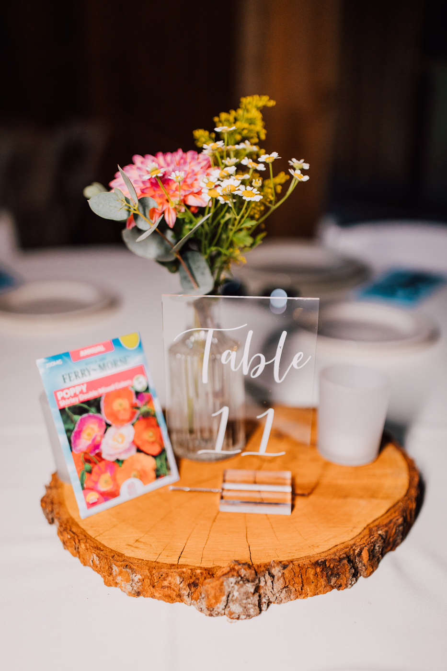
(1) Please give distance of the flower seed packet near (x=108, y=422) from the white votive candle holder near (x=351, y=414). Use inches. Leave out the unit.
Solution: 7.4
(2) What's the depth of the surface at (x=259, y=398) in this frame (inches)? Leave out the unit.
Solution: 23.1
(3) In this image, which is closer: the surface at (x=15, y=398) or the flower seed packet near (x=108, y=422)?
Solution: flower seed packet near (x=108, y=422)
(4) Can you measure the glass vase near (x=202, y=397) to the surface at (x=259, y=398) (inches)? Leave out the unit.
Solution: 1.8
(5) Find the depth of the white votive candle holder near (x=351, y=414). Use inches. Leave out the unit.
Solution: 22.8
(6) distance camera the glass vase near (x=202, y=397)
Use inches. Leave out the unit.
Solution: 23.1
